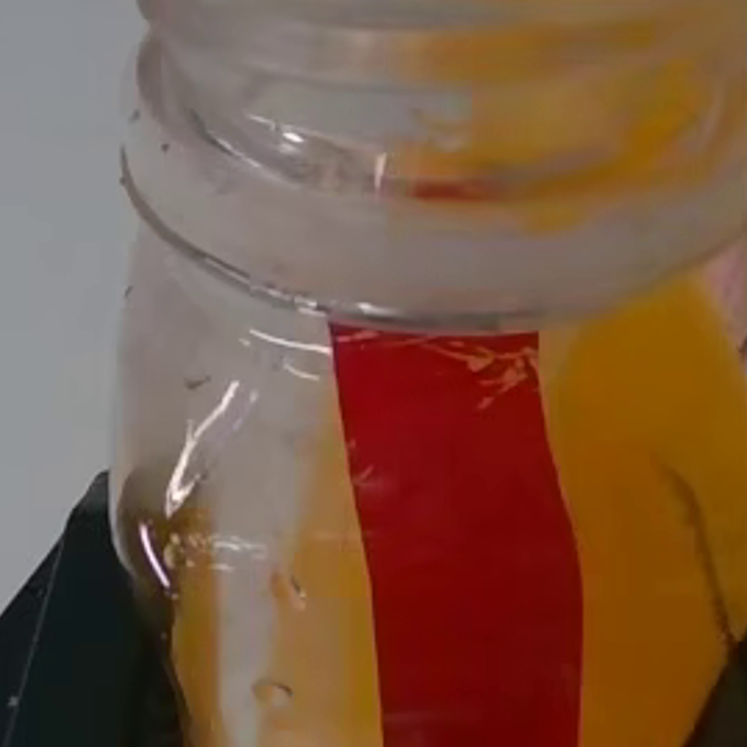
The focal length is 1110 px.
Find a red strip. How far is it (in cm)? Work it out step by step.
Pixel: (470, 548)
Edge pixels: (381, 685), (578, 671)
Size in the image = √((578 - 381)² + (685 - 671)²) = 197 px
Real size ≈ 1.1 cm
Distance = focal length × real size / size in the image = 1110 × 1.1 / 197 = 6.2 cm
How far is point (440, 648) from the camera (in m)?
0.061
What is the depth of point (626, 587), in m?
0.061
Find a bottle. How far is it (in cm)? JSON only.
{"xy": [445, 487], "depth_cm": 6.2}
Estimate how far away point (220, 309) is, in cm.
7.2
